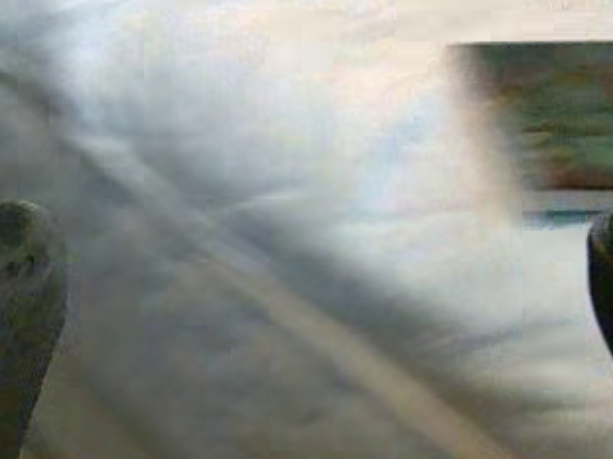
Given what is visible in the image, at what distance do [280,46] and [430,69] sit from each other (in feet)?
0.297

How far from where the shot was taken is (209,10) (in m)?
0.508

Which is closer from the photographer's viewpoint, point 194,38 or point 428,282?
point 428,282

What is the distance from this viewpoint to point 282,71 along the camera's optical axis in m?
0.459

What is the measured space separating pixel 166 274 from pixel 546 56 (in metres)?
0.263

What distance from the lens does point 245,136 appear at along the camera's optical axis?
0.443 metres

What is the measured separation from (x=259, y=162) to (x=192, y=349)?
14.9cm

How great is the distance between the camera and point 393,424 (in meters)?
0.394

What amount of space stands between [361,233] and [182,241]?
13.4 cm

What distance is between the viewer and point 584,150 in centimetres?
37.8

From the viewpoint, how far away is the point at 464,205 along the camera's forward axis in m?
0.377

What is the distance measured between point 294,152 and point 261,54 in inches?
3.23

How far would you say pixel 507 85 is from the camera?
424 millimetres

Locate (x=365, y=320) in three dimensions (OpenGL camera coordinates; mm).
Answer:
(28, -43, -388)

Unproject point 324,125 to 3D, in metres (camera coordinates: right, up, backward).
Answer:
(0.009, 0.057, -0.428)

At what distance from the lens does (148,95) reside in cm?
48.6

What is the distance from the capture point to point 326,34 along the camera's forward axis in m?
0.484

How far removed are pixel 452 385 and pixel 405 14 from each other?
252 millimetres

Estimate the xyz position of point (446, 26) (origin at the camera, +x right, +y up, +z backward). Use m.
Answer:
(0.088, 0.128, -0.496)
